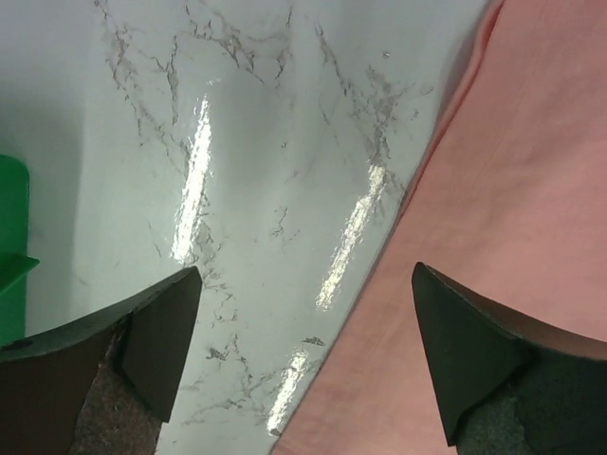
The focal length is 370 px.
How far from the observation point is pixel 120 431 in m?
0.086

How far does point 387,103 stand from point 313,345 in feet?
0.499

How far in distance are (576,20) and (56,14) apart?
8.85 inches

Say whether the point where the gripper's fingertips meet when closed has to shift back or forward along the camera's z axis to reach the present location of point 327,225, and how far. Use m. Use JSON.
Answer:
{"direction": "forward", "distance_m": 0.053}

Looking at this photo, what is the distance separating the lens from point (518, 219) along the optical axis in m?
0.206

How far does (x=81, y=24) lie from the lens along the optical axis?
6.11 inches

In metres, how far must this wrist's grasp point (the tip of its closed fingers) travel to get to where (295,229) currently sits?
0.056

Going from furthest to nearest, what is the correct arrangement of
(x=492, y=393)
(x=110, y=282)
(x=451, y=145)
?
(x=110, y=282)
(x=451, y=145)
(x=492, y=393)

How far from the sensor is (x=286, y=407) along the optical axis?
262 mm

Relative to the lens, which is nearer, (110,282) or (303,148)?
(303,148)

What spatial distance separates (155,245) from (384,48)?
0.501 ft

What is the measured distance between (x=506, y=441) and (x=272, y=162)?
0.146 meters

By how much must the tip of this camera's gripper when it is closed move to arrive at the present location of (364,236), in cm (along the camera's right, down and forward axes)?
(3.3, -1.5, 5.7)

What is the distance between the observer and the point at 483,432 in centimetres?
8.9

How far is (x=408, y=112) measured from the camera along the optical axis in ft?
0.584

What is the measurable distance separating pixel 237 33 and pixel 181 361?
0.135 m

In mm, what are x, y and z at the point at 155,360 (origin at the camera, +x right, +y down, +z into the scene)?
(-43, 37, 103)

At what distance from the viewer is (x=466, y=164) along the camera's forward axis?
0.626ft

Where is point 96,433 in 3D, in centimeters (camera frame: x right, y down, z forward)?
(-4.4, 4.3, 7.6)

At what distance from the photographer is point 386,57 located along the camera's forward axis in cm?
16.7

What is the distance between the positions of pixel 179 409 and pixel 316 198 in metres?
0.182

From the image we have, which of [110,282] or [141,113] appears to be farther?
[110,282]

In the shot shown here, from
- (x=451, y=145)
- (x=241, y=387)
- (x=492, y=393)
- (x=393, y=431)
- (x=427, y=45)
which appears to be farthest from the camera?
(x=393, y=431)

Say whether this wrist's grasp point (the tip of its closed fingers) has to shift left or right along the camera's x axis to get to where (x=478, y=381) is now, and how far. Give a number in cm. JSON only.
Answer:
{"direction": "right", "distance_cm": 4.4}

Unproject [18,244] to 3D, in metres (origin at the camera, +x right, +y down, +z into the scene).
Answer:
(-0.145, 0.007, 0.183)

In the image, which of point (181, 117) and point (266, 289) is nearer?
point (181, 117)

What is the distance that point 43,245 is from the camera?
19.8 cm
